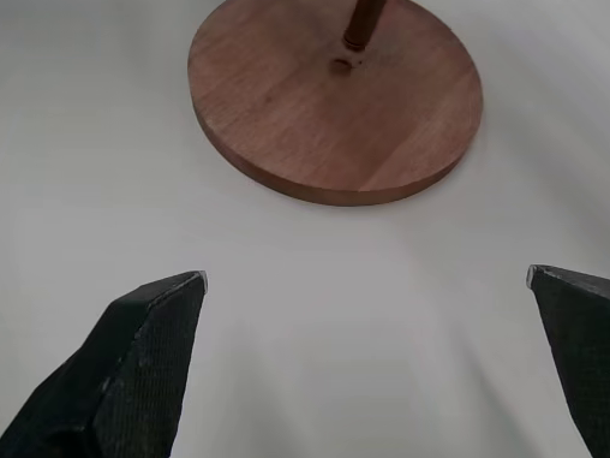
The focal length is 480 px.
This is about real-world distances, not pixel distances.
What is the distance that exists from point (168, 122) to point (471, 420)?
16.9 centimetres

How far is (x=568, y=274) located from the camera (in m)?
0.091

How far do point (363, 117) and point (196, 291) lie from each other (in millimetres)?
138

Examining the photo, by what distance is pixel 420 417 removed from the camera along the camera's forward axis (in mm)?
156

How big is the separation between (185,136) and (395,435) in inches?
5.72

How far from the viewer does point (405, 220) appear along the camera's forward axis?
199 mm

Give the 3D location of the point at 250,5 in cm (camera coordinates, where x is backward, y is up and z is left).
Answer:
(-23.9, 11.1, 2.7)

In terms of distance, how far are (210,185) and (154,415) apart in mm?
131

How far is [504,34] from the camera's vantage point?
274 millimetres

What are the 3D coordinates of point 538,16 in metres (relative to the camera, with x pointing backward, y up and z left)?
(-0.288, 0.131, -0.144)

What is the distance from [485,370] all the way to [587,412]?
9.2 centimetres

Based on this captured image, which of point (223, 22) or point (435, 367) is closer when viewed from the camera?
point (435, 367)

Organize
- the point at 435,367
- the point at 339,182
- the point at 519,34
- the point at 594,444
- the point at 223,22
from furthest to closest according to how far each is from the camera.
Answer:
1. the point at 519,34
2. the point at 223,22
3. the point at 339,182
4. the point at 435,367
5. the point at 594,444

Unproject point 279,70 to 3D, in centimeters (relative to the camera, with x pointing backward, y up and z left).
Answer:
(-21.9, 7.3, 1.2)

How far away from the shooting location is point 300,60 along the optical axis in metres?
0.224

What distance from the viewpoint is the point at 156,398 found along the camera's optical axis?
7.5cm

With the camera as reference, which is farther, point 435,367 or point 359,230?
point 359,230

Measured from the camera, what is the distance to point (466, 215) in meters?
0.204

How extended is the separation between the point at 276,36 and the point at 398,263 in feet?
0.411

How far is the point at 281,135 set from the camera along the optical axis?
201 mm

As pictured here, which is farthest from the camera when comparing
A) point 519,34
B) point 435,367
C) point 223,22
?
point 519,34

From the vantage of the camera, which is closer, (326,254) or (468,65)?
(326,254)

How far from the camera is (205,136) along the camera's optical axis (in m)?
0.208
